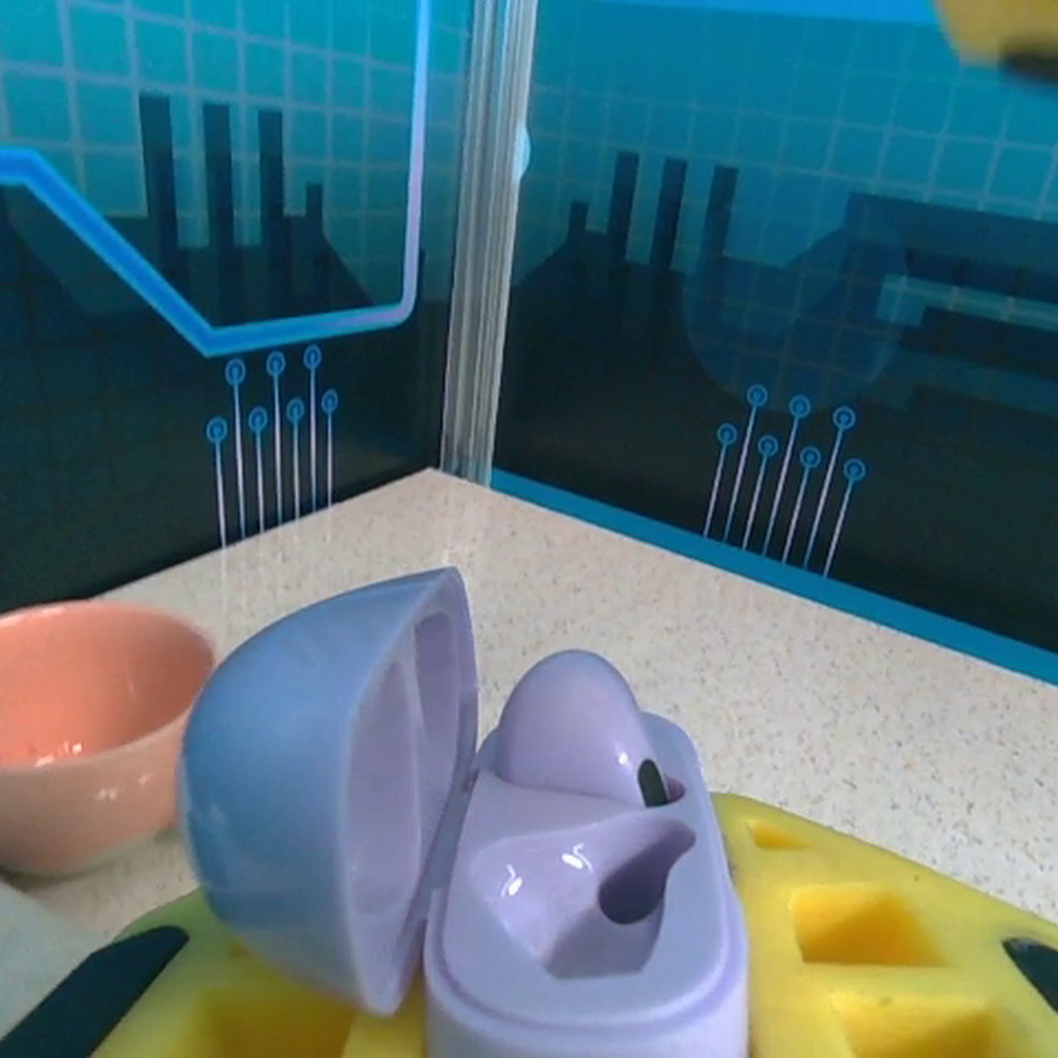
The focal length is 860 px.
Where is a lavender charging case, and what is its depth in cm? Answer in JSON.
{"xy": [362, 847], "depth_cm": 5.1}
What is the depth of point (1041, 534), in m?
0.636
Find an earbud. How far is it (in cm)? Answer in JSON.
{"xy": [571, 737], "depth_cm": 7.4}
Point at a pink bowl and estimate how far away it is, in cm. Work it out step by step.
Position in the image: (38, 721)
Endpoints: (4, 866), (72, 602)
Size in pixels = sqrt((72 - 4)^2 + (866 - 602)^2) = 273 px
Actual size: about 11.7 cm
Depth = focal length * actual size / size in pixels = 860 * 11.7 / 273 = 36.9 cm
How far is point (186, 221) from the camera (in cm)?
53.2
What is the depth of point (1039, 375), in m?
0.607
